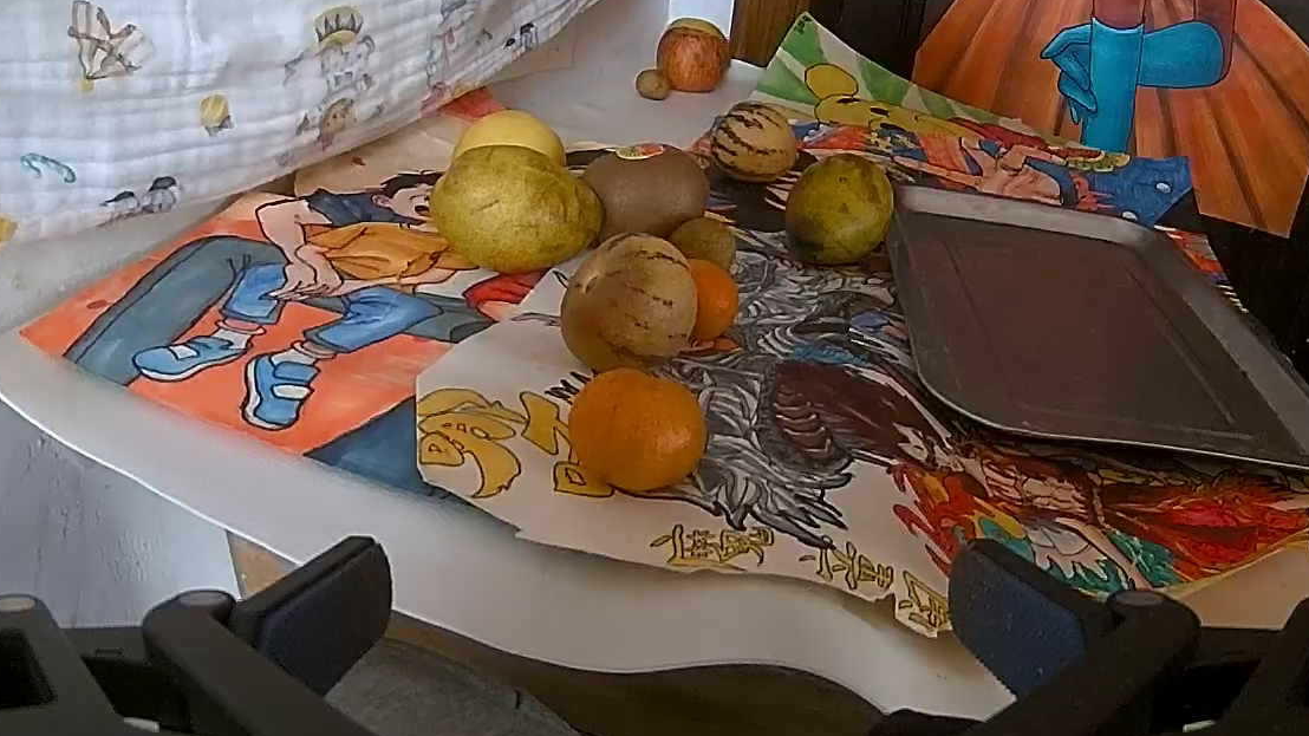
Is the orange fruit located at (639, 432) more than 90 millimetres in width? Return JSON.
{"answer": false}
